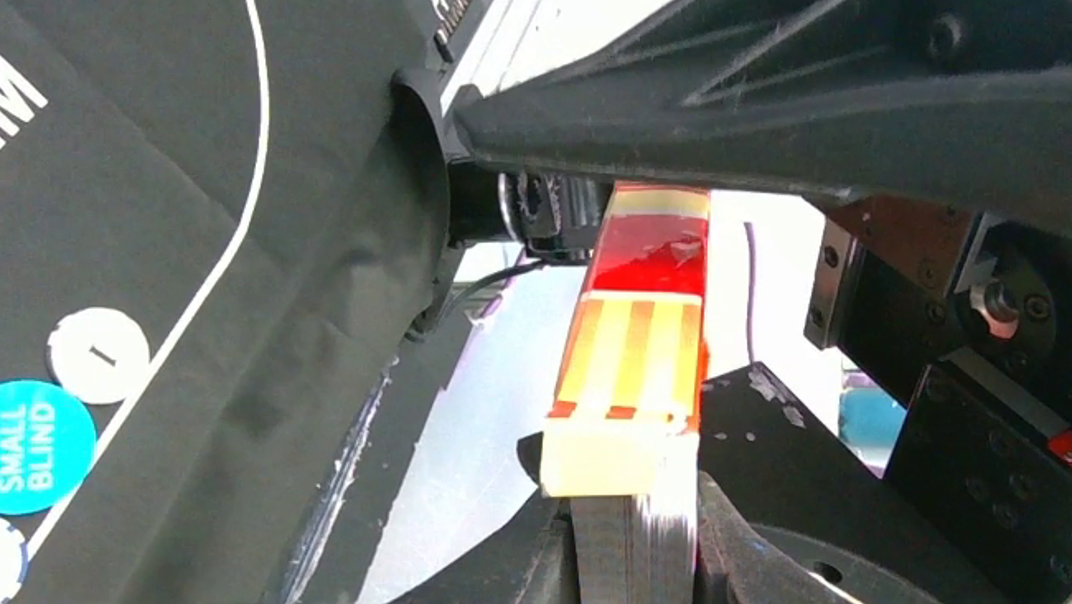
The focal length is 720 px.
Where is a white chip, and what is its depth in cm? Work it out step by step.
Position in the image: (98, 347)
Edges: (98, 307), (98, 403)
Span in pixels = 403 - 307 = 96 px
True span ≈ 4.0 cm
Distance = focal length · true span / span in pixels = 720 · 4.0 / 96 = 30.0 cm
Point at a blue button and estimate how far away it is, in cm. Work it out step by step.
Position in the image: (25, 429)
Edges: (25, 380), (25, 514)
Span in pixels = 514 - 380 = 134 px
True span ≈ 5.0 cm
Distance = focal length · true span / span in pixels = 720 · 5.0 / 134 = 26.9 cm
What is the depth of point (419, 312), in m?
0.500
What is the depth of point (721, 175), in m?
0.114
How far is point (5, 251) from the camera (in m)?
0.261
